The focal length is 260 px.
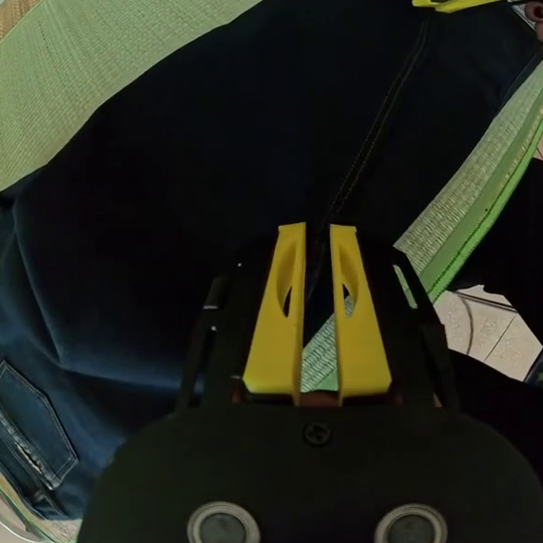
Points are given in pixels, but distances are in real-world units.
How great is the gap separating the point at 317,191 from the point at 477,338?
1.329 metres

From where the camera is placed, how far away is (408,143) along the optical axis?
0.239 meters

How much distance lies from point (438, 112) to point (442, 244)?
0.167 m

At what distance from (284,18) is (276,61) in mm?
82

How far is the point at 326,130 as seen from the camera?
0.242m

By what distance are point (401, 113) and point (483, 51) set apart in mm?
246

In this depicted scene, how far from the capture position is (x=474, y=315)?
1.014m

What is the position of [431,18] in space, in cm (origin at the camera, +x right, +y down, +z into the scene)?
(22.7, -38.4, 21.7)

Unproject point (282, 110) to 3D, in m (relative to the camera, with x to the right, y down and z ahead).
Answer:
(0.007, -0.168, 0.240)

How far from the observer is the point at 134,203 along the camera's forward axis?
249 millimetres

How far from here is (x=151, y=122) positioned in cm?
24.4

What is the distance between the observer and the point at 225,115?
9.54 inches

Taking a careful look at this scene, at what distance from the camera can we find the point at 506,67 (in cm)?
21.6

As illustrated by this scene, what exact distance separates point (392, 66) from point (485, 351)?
1434 millimetres

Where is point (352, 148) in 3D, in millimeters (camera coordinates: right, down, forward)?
(83, -129, 243)

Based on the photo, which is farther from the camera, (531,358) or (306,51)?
(531,358)

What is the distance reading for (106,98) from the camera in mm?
260

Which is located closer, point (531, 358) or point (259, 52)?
point (259, 52)

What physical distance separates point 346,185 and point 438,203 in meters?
0.121

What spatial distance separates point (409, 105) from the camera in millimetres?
234

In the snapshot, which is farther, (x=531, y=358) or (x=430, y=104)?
(x=531, y=358)
